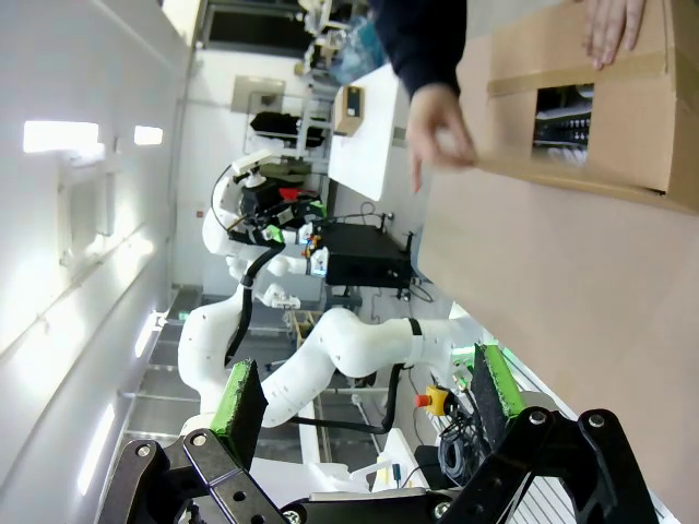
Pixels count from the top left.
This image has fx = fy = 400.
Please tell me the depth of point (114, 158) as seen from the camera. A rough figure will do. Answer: The camera is 293 centimeters from point (114, 158).
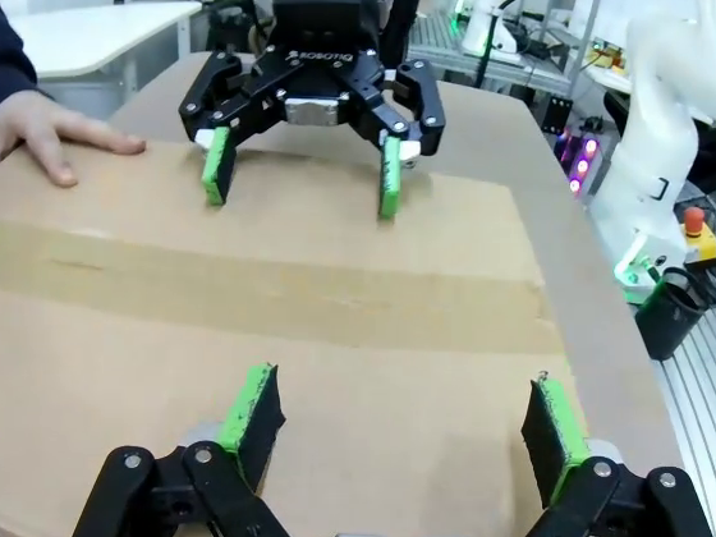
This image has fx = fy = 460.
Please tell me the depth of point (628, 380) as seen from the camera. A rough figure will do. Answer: The camera is 31 centimeters from point (628, 380).
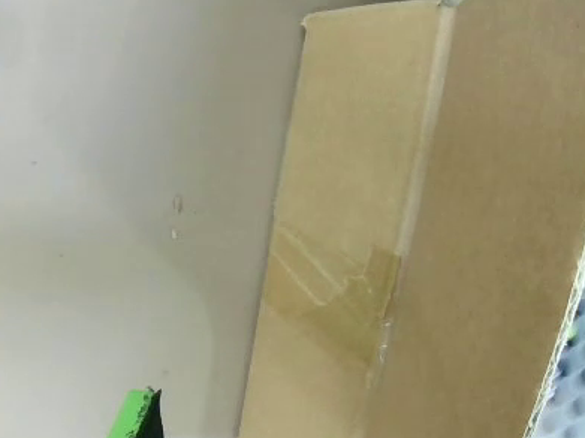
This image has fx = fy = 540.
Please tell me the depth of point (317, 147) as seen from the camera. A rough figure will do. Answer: The camera is 26 centimeters from point (317, 147).
